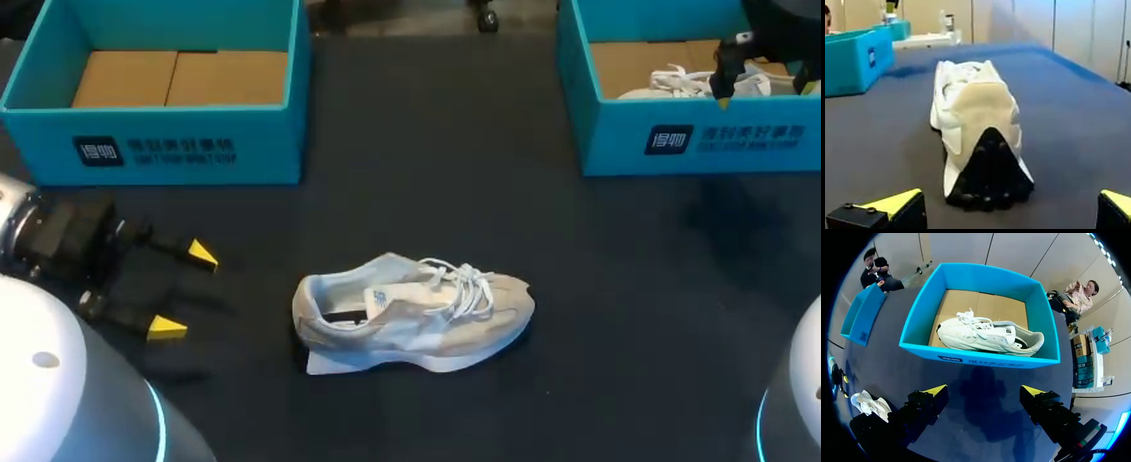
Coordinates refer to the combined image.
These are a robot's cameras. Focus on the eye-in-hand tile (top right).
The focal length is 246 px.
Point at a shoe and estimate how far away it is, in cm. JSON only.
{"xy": [974, 126], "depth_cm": 20.2}
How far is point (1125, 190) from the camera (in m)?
0.24
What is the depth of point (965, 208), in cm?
22.4
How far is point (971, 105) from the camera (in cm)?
20.2
